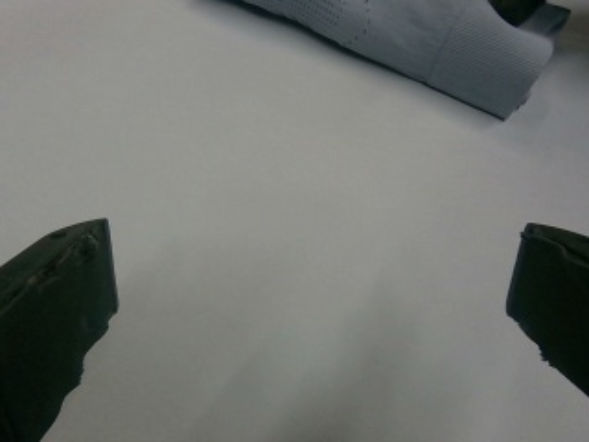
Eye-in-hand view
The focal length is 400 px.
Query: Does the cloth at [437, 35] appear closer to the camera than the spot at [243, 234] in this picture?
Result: no
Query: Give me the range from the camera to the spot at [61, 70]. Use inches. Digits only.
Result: 9.1
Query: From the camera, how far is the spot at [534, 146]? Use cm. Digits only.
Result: 24.0
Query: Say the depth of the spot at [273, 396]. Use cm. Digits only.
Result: 13.6
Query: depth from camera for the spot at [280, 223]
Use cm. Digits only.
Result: 18.2
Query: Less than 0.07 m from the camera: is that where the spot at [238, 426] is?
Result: no
